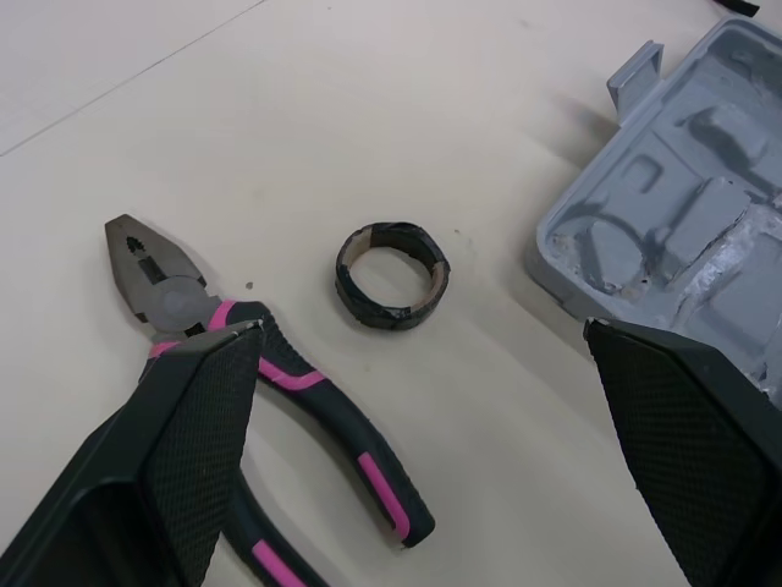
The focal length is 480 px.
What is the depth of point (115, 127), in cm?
21.7
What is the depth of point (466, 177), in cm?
21.7
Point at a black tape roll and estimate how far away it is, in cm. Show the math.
Position in the image: (406, 237)
Endpoints: (336, 276), (447, 276)
Size in pixels = 447 - 336 = 111 px
Physical size ≈ 4.2 cm
Depth = focal length * physical size / size in pixels = 480 * 4.2 / 111 = 18.2 cm
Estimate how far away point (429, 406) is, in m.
0.173
